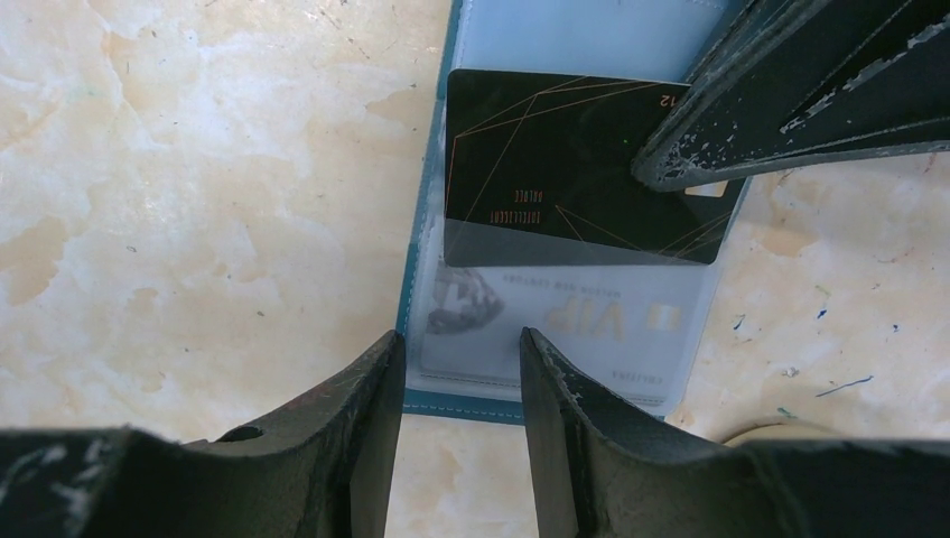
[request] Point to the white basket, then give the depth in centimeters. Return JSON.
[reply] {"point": null, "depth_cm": null}
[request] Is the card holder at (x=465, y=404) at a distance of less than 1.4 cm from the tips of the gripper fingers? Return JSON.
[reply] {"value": false}
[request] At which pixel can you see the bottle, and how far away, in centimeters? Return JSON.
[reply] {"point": null, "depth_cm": null}
